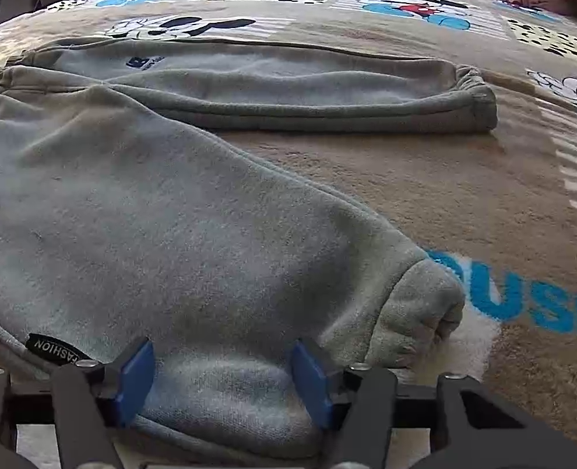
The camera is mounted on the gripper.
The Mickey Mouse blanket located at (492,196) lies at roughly 9.3 inches from the camera.
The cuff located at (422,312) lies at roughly 5.5 inches from the camera.
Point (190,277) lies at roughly 6.8 inches from the camera.
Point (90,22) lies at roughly 24.4 inches from the camera.
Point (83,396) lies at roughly 2.9 inches from the camera.
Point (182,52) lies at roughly 15.8 inches from the camera.
